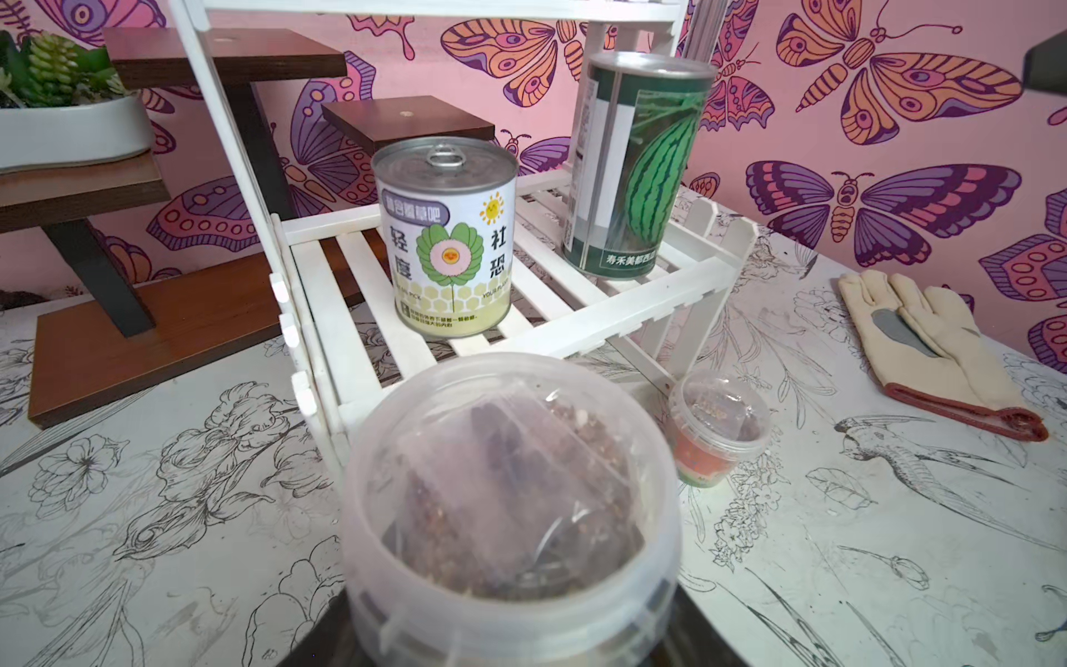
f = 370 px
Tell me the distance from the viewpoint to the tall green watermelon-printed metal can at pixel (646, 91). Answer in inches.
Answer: 7.8 inches
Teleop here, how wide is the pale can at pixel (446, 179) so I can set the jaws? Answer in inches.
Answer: 2.6 inches
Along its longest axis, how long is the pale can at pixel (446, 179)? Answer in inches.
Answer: 4.3 inches
